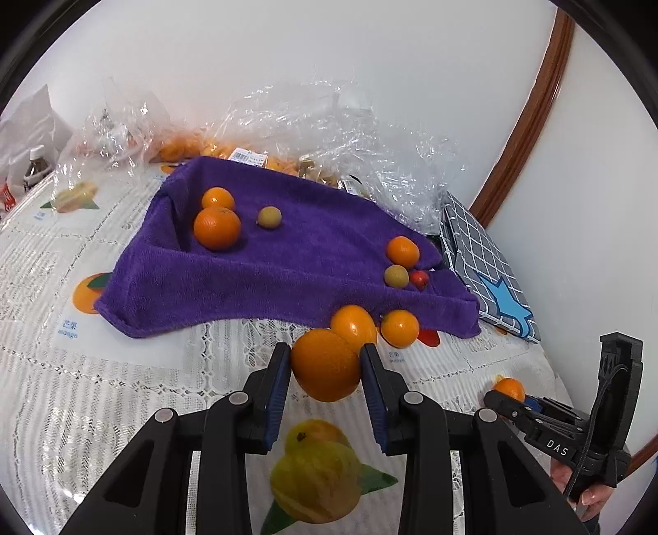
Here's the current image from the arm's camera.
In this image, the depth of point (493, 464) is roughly 4.3 cm.
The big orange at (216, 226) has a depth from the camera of 18.4 cm.
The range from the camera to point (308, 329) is 18.7 cm.
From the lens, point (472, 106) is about 44.2 cm away.
